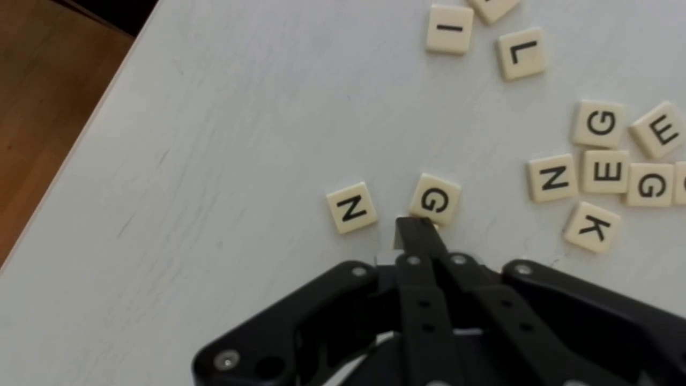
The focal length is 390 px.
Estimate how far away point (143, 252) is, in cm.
18.2
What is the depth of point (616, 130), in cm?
17.0
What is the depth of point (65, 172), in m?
0.181
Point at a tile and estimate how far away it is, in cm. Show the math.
Pixel: (353, 212)
Edges: (344, 188), (359, 228)
Size in the image = √((359 - 344)² + (228 - 188)²) = 43 px
Actual size ≈ 1.9 cm
Depth = focal length × actual size / size in the image = 390 × 1.9 / 43 = 17.2 cm
